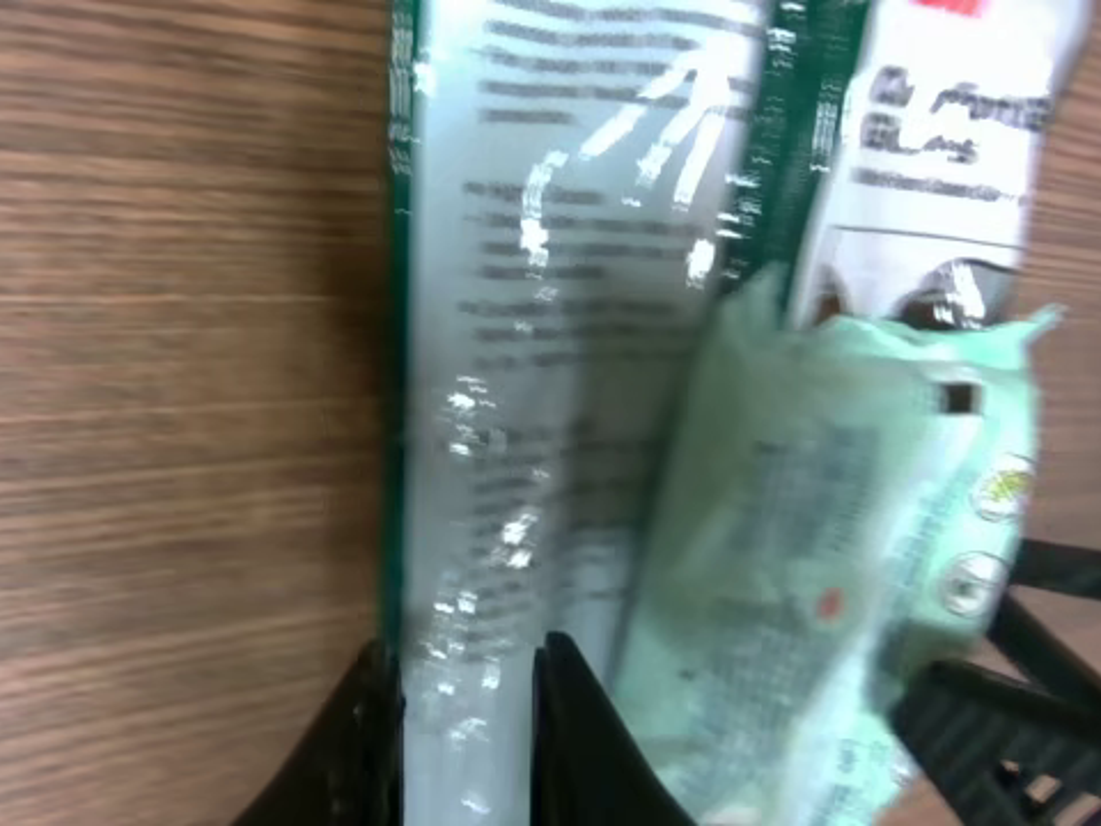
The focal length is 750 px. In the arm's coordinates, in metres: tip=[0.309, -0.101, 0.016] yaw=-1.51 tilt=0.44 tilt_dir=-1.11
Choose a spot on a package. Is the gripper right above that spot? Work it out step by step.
Package: pixel (572, 104)
Going straight down, the gripper lands at: (408, 598)
Gap right in the picture ≈ 0.022 m
Gap up in the picture ≈ 0.071 m
Picture right, in the arm's axes = (cos(yaw), sin(yaw)) = (cos(-1.51), sin(-1.51)) = (0.061, -0.998)
Picture up, in the arm's axes = (-sin(yaw), cos(yaw)) = (0.998, 0.061)
Move = gap right · picture right + gap up · picture up = 0.022 · (0.061, -0.998) + 0.071 · (0.998, 0.061) = (0.072, -0.018) m
Goal = tip + move = (0.309, -0.101) + (0.072, -0.018) = (0.381, -0.119) m
Distance to move = √(0.072² + (-0.018)²) = 0.074 m
Lined up (within 0.02 m)? 0.074 ≥ 0.02, so no
